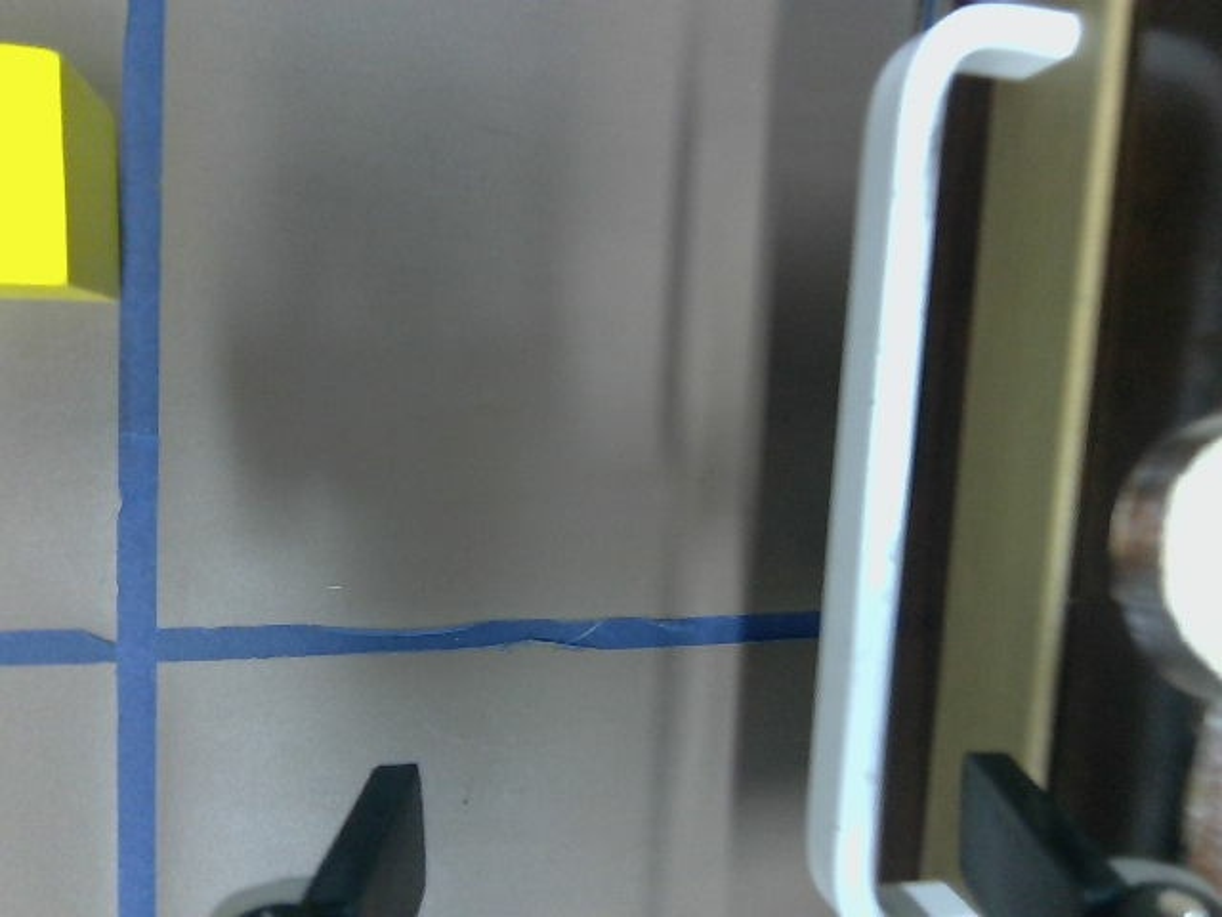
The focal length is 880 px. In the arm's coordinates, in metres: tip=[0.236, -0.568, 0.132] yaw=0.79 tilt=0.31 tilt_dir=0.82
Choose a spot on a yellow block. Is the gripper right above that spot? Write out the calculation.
Yellow block: pixel (58, 151)
Going straight down, the gripper lands at: (524, 594)
Offset right in the image ≈ -0.117 m
Offset up in the image ≈ 0.125 m
Image right, in the arm's axes = (cos(yaw), sin(yaw)) = (cos(0.79), sin(0.79)) = (0.704, 0.710)
Image up, in the arm's axes = (-sin(yaw), cos(yaw)) = (-0.710, 0.704)
Move = offset right * image right + offset up * image up = -0.117 * (0.704, 0.710) + 0.125 * (-0.710, 0.704) = (-0.171, 0.005) m
Goal = tip + move = (0.236, -0.568) + (-0.171, 0.005) = (0.065, -0.563) m
Distance to move = sqrt((-0.171)^2 + 0.005^2) = 0.171 m
Lined up (within 0.02 m)? 0.171 >= 0.02, so no
